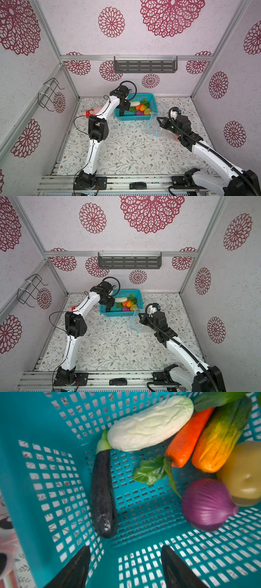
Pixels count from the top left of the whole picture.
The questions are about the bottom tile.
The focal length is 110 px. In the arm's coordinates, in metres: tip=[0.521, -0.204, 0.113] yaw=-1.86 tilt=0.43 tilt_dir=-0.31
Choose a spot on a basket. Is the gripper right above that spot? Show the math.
Basket: pixel (29, 426)
Going straight down, the gripper lands at: (123, 516)
Offset right in the picture ≈ -0.099 m
Offset up in the picture ≈ 0.113 m
Picture right, in the arm's axes = (cos(yaw), sin(yaw)) = (cos(-1.86), sin(-1.86)) = (-0.285, -0.958)
Picture up, in the arm's axes = (-sin(yaw), cos(yaw)) = (0.958, -0.285)
Move = offset right · picture right + offset up · picture up = -0.099 · (-0.285, -0.958) + 0.113 · (0.958, -0.285) = (0.136, 0.063) m
New position = tip + move = (0.521, -0.204) + (0.136, 0.063) = (0.657, -0.141) m
Length of the move = √(0.136² + 0.063²) = 0.150 m
Lined up (within 0.02 m)? 0.150 ≥ 0.02, so no
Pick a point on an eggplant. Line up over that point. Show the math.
Eggplant: pixel (102, 493)
Going straight down, the gripper lands at: (123, 516)
Offset right in the picture ≈ -0.032 m
Offset up in the picture ≈ 0.043 m
Picture right, in the arm's axes = (cos(yaw), sin(yaw)) = (cos(-1.86), sin(-1.86)) = (-0.285, -0.958)
Picture up, in the arm's axes = (-sin(yaw), cos(yaw)) = (0.958, -0.285)
Move = offset right · picture right + offset up · picture up = -0.032 · (-0.285, -0.958) + 0.043 · (0.958, -0.285) = (0.050, 0.018) m
New position = tip + move = (0.521, -0.204) + (0.050, 0.018) = (0.571, -0.186) m
Length of the move = √(0.050² + 0.018²) = 0.053 m
Lined up before the move (within 0.02 m)? 0.053 ≥ 0.02, so no
